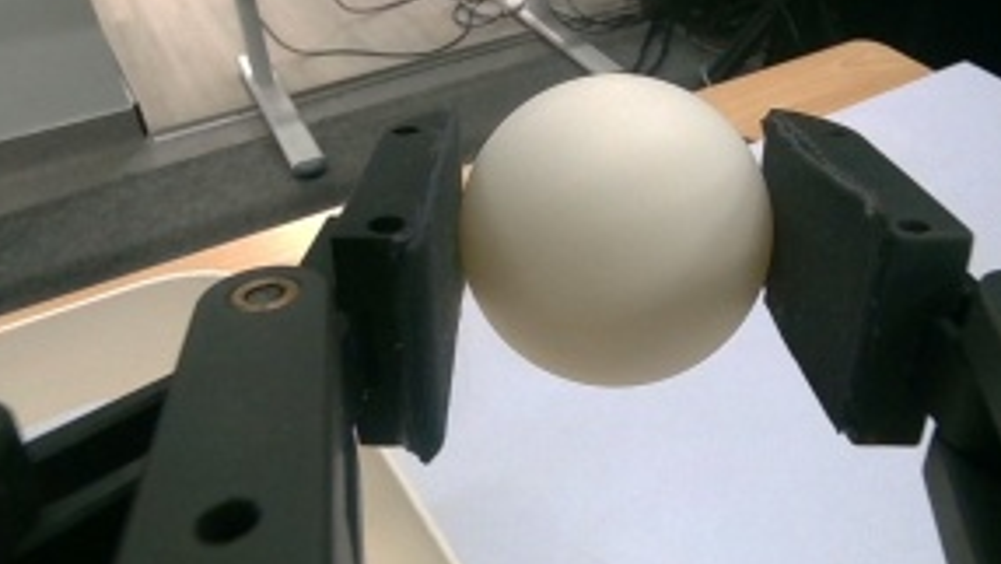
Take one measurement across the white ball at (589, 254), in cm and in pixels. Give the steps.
Actual size ≈ 4.5 cm
Endpoints: (506, 338), (724, 120)
Size in pixels = sqrt((724 - 506)^2 + (338 - 120)^2) = 308 px
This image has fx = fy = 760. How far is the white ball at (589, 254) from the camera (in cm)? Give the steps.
Distance = focal length * actual size / size in pixels = 760 * 4.5 / 308 = 11.1 cm
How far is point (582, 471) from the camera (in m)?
0.343
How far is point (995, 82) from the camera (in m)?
0.645
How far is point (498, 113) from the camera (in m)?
1.865
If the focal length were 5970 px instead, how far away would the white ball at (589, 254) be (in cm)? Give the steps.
Distance = focal length * actual size / size in pixels = 5970 * 4.5 / 308 = 87.2 cm
